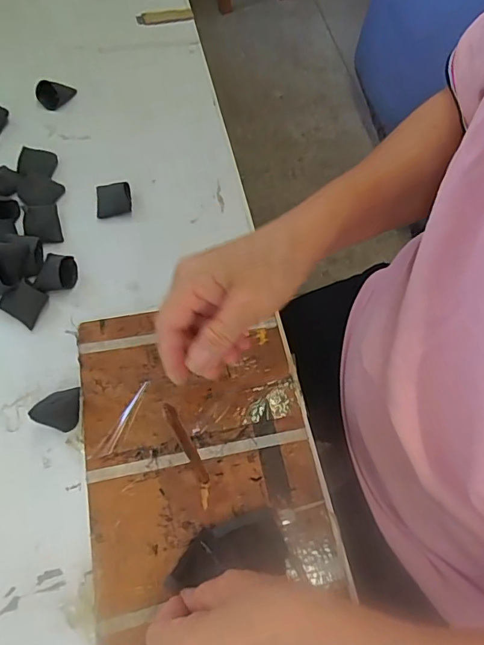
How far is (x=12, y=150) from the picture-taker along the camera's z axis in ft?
1.622

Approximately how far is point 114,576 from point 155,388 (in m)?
0.141

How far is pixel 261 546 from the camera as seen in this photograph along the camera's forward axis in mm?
338

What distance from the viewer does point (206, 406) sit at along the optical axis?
15.20 inches

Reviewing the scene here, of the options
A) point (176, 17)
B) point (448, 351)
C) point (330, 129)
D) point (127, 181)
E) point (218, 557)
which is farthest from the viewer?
point (330, 129)

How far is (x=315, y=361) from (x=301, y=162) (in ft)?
3.521

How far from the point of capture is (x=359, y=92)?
1.628m

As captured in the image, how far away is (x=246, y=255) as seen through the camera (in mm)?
272

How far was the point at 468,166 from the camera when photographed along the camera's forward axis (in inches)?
10.07

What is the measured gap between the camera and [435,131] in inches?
12.87

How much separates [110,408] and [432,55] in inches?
62.58

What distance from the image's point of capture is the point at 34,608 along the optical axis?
0.328m

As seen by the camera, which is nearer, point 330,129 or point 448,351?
point 448,351

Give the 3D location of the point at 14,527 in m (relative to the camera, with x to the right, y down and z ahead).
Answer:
(-0.174, 0.157, 0.351)

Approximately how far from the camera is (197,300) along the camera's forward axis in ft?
0.902

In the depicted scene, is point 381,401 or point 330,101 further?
point 330,101

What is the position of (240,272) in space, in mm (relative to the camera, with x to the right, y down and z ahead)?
(-1, -29, 269)

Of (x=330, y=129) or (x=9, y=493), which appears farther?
(x=330, y=129)

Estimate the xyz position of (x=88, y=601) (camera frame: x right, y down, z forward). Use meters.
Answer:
(-0.107, 0.196, 0.322)

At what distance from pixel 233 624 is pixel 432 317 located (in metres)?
0.219

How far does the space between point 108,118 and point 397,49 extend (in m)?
1.301

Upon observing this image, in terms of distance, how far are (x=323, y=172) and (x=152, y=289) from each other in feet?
4.008

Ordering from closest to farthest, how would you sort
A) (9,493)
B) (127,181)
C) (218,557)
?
(218,557) → (9,493) → (127,181)
